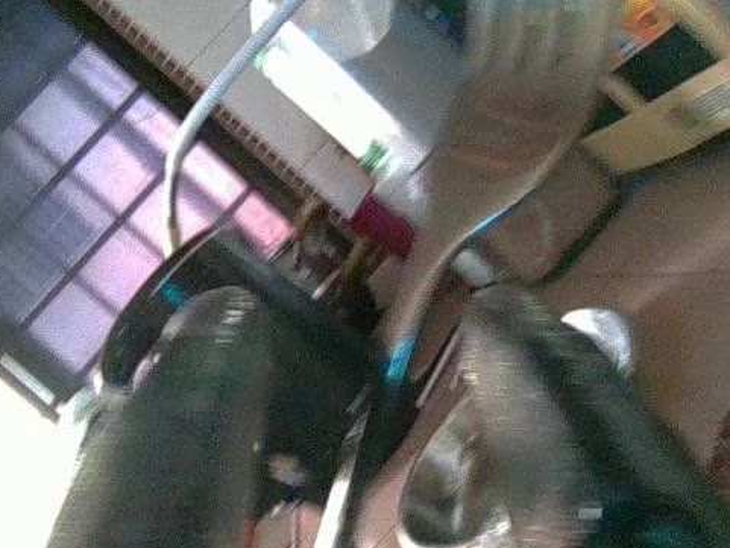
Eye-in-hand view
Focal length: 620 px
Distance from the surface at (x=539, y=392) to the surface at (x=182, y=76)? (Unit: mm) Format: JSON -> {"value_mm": 1106}
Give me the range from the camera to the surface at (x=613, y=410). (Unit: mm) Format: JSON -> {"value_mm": 68}
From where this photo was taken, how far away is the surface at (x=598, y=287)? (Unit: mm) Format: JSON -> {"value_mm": 434}
